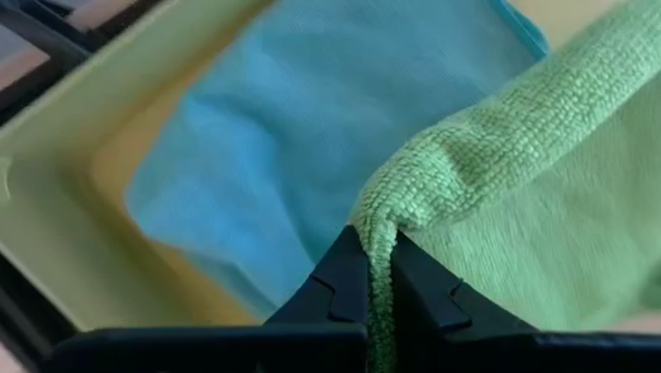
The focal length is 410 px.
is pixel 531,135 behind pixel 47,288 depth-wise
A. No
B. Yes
A
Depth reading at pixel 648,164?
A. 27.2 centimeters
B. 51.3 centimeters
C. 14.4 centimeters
C
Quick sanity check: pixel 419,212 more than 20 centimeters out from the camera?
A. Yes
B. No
B
